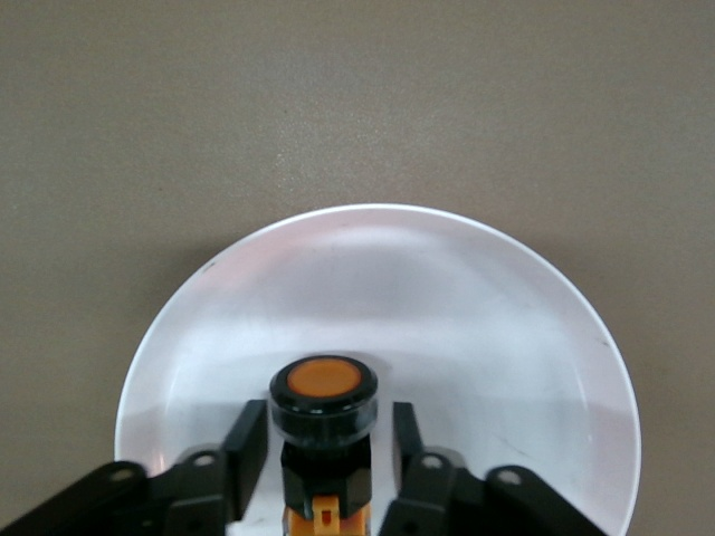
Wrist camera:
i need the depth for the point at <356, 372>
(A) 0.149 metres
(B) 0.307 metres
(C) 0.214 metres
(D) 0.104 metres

(A)

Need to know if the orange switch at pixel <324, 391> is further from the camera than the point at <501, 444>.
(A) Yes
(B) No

(B)

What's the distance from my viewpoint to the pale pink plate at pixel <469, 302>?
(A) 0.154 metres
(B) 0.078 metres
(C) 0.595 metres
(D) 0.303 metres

(A)

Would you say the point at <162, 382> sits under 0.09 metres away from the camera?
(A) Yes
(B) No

(B)

